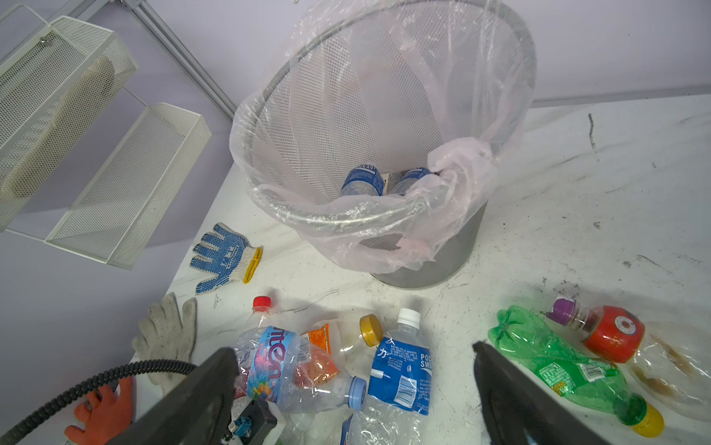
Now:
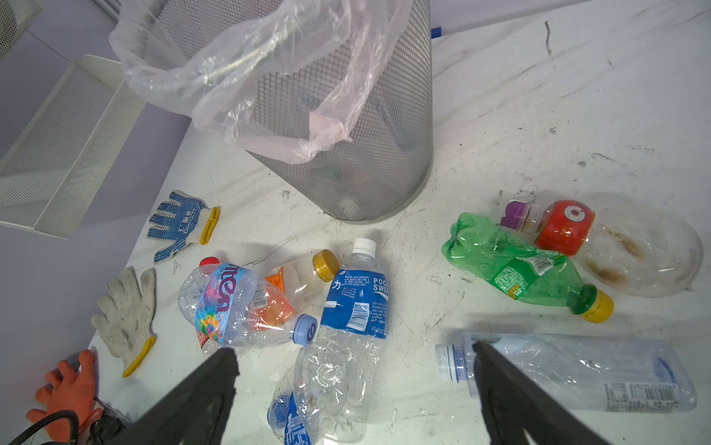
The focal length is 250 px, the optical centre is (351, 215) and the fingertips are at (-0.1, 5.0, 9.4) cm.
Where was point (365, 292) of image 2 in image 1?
[412, 368]
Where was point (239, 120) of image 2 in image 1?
[351, 247]
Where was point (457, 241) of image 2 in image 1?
[507, 334]
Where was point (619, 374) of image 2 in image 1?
out of view
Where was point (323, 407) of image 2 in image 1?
out of view
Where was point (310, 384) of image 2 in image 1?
out of view
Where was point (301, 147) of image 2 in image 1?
[387, 259]
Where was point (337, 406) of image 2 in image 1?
out of view
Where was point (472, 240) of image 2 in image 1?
[523, 338]
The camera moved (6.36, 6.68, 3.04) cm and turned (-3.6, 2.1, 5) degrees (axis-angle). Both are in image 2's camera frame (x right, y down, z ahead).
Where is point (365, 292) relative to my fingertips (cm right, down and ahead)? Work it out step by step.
Match in image 1: (412, 368)
Lens distortion: small, but non-square pixels can throw off triangulation
Depth ≈ 29.8 cm
Right of the camera ≈ 1.6 cm
Down from the camera ≈ 8.6 cm
From the fingertips = (right, down, depth) − fingertips = (1.6, 8.6, 29.8) − (-0.1, 5.0, 9.4) = (1.7, 3.6, 20.4) cm
Would closing now pinch that exact spot? no
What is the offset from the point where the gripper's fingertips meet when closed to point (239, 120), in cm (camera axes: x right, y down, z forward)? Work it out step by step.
Match in image 1: (351, 247)
Lens distortion: small, but non-square pixels can throw off triangulation
Depth ≈ 15.6 cm
Right of the camera ≈ -7.0 cm
Down from the camera ≈ -5.5 cm
From the fingertips = (right, down, depth) − fingertips = (-7.0, -5.5, 15.6) − (-0.1, 5.0, 9.4) = (-6.9, -10.5, 6.2) cm
Would closing now pinch that exact spot? no
